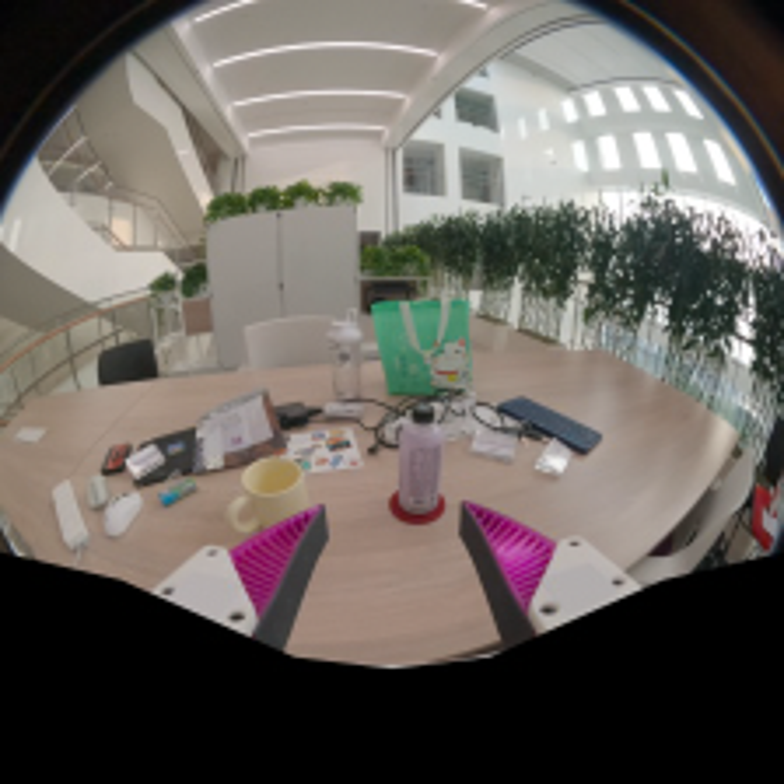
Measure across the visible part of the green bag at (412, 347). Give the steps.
True span ≈ 24.1 cm
Edge pixels: (378, 349), (468, 344)
Span in the image = √((468 - 378)² + (349 - 344)²) = 90 px
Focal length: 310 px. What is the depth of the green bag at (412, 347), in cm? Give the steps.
Depth = focal length × true span / span in the image = 310 × 24.1 / 90 = 83.0 cm
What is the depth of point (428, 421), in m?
0.412
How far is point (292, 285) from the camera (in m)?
2.689
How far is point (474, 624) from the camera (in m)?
0.259
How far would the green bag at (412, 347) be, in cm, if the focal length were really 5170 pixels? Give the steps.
Depth = focal length × true span / span in the image = 5170 × 24.1 / 90 = 1384.4 cm
